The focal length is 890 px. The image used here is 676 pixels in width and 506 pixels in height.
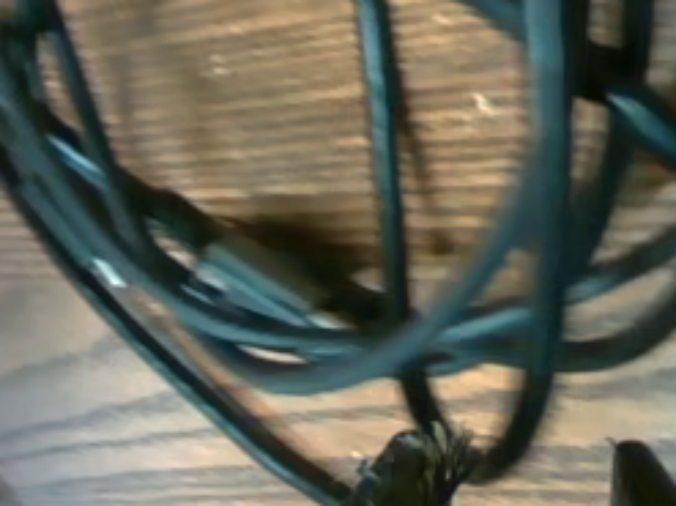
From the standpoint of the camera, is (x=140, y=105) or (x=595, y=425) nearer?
(x=595, y=425)

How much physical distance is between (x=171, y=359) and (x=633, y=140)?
0.126 m

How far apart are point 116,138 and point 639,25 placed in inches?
4.75

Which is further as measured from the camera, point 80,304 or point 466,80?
point 80,304

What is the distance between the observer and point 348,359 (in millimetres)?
153

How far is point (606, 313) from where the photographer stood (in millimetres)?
134

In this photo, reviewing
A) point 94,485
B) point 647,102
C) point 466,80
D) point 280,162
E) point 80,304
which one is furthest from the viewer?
point 94,485

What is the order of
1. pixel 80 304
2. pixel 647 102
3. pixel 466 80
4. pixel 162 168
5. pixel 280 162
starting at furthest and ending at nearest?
pixel 80 304
pixel 162 168
pixel 280 162
pixel 466 80
pixel 647 102

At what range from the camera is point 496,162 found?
0.445ft

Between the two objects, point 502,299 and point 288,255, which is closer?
point 502,299

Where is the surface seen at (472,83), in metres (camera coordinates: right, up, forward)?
(0.020, 0.026, 0.133)

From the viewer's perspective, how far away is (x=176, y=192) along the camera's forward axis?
187 mm

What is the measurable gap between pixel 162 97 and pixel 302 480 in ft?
0.272

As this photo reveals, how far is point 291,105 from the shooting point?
0.158 m

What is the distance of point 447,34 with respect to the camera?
132 millimetres

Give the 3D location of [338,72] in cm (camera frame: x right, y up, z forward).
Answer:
(0.0, 3.0, 14.9)

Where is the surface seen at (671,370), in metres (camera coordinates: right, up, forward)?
(0.051, -0.018, 0.131)

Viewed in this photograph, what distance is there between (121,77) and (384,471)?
0.399ft

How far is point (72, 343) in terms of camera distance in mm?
235

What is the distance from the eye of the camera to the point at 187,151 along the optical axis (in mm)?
181

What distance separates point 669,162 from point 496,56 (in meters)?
0.033

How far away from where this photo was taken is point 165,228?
6.89 inches

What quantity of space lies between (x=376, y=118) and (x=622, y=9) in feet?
0.170
